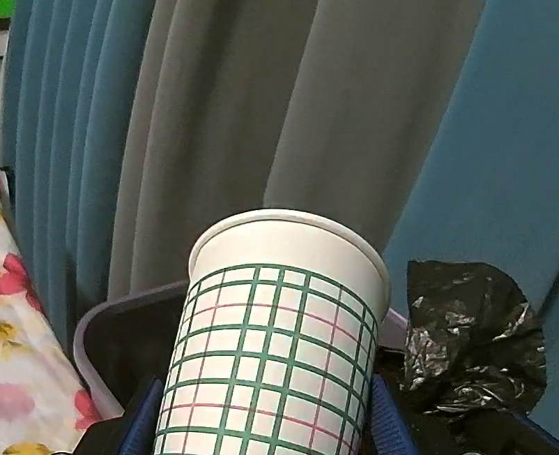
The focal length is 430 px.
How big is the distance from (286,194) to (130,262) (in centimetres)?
20.3

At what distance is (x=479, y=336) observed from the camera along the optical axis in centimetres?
12.1

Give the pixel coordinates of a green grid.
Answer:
(272, 370)

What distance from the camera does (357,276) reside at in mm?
103

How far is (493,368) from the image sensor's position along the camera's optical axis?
11.9 cm

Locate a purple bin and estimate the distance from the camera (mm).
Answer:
[106,336], 231 mm

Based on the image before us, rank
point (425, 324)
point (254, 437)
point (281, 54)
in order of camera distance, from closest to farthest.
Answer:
point (254, 437), point (425, 324), point (281, 54)

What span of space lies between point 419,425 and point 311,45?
286mm

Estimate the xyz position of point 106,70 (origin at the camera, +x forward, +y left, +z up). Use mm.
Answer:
(413, 184, 175)

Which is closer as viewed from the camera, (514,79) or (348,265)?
(348,265)

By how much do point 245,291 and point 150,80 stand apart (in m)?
0.342

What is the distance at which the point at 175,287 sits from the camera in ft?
0.907

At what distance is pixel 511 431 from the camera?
0.106m

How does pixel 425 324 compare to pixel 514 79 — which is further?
pixel 514 79

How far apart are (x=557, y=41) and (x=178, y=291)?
300 mm

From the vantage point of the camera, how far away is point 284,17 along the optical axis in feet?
1.059

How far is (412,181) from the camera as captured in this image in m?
0.318

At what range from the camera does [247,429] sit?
74 millimetres

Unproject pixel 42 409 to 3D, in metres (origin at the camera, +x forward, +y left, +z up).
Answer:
(0.202, 0.138, -0.102)
